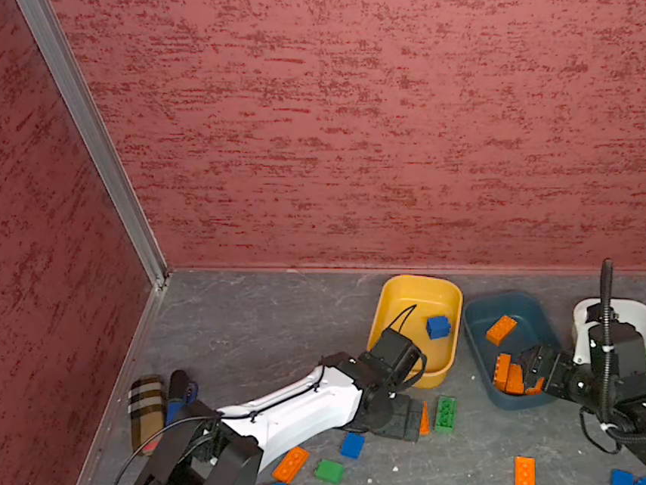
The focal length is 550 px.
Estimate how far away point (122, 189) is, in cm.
107.6
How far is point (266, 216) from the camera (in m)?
1.153
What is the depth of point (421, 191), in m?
1.099
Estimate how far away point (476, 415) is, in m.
1.011
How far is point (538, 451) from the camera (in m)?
0.967
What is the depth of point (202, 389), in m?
1.044
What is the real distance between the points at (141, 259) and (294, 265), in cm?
33.3
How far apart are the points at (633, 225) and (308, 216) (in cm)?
69.5
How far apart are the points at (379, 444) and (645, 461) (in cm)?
47.3
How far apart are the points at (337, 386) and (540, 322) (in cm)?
58.8
